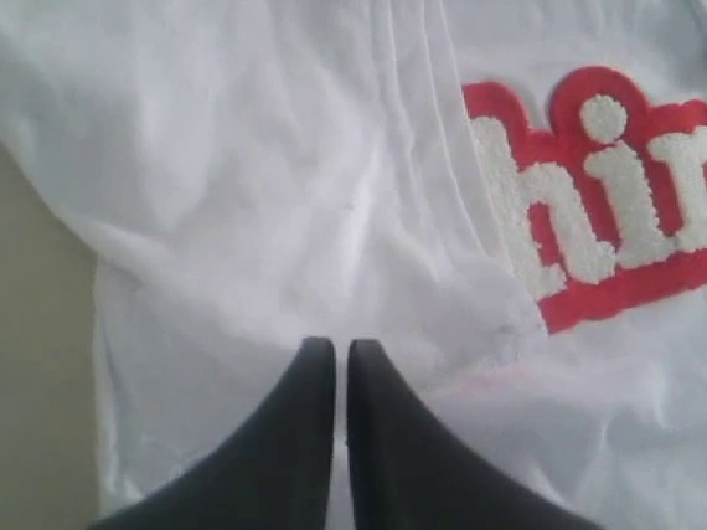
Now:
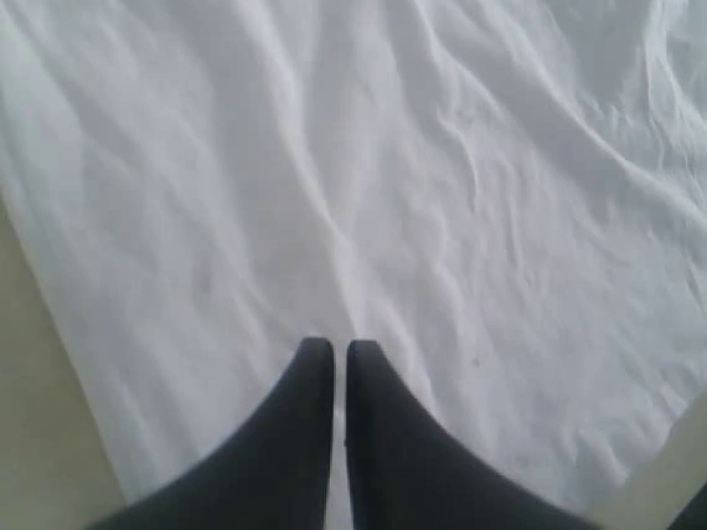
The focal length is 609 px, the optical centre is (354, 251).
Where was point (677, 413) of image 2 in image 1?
out of view
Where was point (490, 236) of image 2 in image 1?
out of view
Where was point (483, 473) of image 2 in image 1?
on the gripper
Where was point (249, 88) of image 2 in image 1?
out of view
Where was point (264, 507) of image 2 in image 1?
on the gripper
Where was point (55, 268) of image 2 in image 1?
out of view
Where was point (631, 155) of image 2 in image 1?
out of view
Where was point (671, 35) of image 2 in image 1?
out of view
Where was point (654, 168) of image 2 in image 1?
out of view
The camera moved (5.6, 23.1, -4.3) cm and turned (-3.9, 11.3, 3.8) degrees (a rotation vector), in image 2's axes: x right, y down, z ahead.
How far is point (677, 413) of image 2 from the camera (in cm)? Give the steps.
In image 1: out of view, so can't triangulate
Depth by eye ~ 33.9 cm
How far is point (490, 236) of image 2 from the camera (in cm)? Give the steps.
In image 1: out of view, so can't triangulate
Depth by eye ~ 28.2 cm
